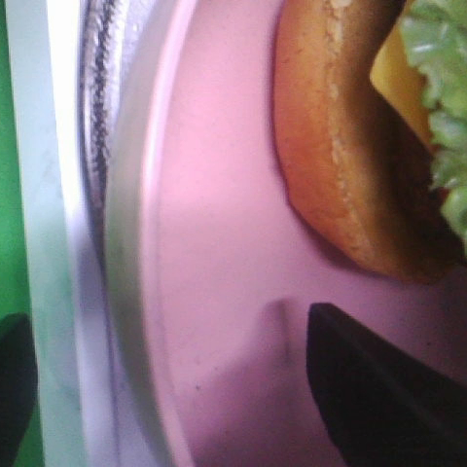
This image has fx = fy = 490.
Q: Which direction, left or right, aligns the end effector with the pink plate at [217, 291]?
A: right
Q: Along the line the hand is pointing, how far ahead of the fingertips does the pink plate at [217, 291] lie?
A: approx. 0.011 meters
